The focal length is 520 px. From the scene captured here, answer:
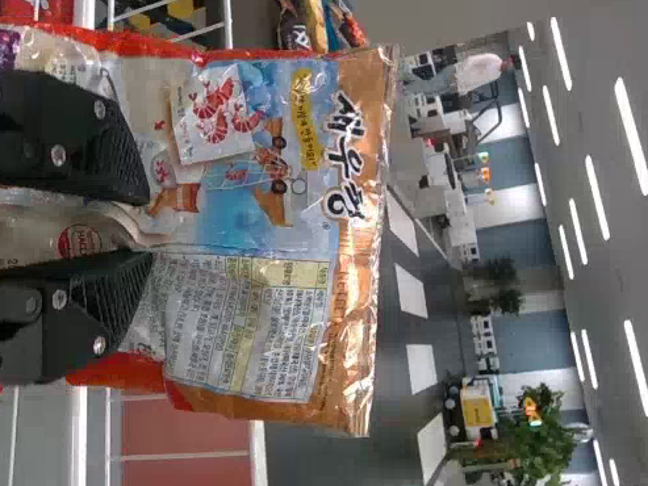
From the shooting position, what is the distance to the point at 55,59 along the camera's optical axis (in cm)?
17.1

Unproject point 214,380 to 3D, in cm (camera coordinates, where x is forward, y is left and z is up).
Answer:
(15.4, 3.2, -4.0)

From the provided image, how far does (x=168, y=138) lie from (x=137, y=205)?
0.93 inches

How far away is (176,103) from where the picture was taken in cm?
16.3

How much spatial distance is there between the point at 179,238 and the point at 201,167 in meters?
0.023

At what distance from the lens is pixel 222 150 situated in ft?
0.524

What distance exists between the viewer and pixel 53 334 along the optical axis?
0.131 metres

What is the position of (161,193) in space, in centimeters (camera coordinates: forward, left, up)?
(16.1, 5.1, 1.5)

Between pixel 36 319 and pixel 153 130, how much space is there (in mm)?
68

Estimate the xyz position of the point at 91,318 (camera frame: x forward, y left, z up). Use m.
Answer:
(0.142, 0.064, -0.021)

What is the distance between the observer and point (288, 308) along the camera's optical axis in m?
0.149

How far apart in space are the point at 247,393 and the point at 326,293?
1.47 inches

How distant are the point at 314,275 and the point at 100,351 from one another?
0.212 ft

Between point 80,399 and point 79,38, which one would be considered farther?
point 80,399

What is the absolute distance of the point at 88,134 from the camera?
0.463ft

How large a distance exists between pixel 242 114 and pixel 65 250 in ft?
0.230

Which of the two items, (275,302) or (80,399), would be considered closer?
(275,302)

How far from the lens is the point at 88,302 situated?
0.464ft

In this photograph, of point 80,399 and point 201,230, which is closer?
point 201,230

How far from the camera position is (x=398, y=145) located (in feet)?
20.443

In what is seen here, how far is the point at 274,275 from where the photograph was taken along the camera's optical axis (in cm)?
15.0
